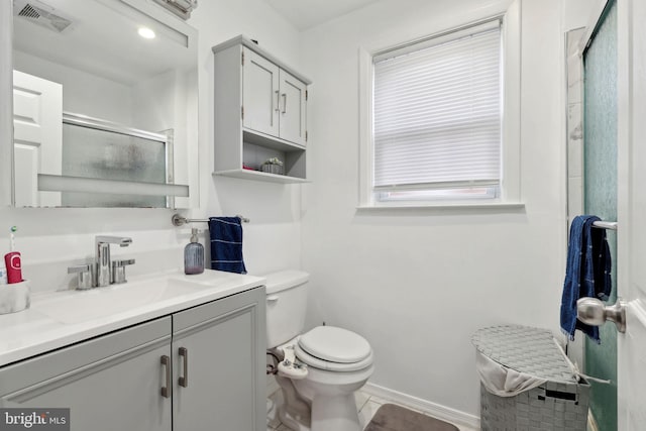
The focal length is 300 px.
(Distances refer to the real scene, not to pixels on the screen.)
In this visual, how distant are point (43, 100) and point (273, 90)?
40.3 inches

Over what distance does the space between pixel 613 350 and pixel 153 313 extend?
1.53 m

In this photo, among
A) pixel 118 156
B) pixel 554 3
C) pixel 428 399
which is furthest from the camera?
pixel 428 399

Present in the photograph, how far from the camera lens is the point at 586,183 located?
1341 millimetres

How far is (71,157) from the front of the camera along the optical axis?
1.12 meters

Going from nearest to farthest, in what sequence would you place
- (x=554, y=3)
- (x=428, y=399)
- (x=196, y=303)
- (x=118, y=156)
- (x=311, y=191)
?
1. (x=196, y=303)
2. (x=118, y=156)
3. (x=554, y=3)
4. (x=428, y=399)
5. (x=311, y=191)

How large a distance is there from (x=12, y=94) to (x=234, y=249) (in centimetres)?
100

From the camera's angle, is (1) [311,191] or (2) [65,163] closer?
(2) [65,163]

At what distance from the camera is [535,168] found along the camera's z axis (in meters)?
1.55

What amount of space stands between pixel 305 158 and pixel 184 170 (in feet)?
2.66

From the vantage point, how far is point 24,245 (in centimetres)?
102

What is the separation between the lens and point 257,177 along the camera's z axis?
1.76 m

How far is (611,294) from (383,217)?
1116 mm

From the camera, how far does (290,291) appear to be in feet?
5.76

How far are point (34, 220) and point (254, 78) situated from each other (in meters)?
1.14

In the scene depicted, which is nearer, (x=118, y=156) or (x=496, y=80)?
(x=118, y=156)

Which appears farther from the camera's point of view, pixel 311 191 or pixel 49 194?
pixel 311 191

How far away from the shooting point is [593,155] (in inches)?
49.8

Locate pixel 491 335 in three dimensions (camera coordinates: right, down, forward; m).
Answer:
(0.82, 0.59, 1.48)

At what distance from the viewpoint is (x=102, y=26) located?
121 centimetres

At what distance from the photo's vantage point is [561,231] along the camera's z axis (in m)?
1.47

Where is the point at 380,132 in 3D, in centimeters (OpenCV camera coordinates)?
(38, -55, 202)

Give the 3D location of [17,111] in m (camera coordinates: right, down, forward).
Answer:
(-1.00, -0.34, 0.99)
